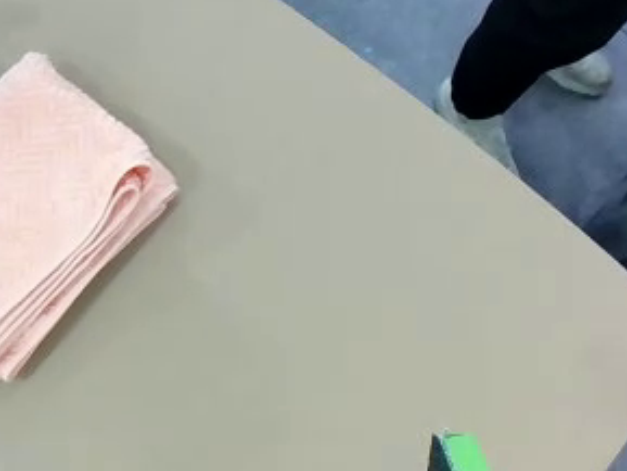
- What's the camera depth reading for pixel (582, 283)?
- About 71.5 cm.
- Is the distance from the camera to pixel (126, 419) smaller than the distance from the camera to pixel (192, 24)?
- Yes.
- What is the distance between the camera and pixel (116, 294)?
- About 69.6 cm.
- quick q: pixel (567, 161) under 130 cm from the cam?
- No.
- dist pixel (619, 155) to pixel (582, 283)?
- About 114.4 cm.
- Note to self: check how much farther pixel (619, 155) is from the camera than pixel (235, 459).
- About 107.5 cm.
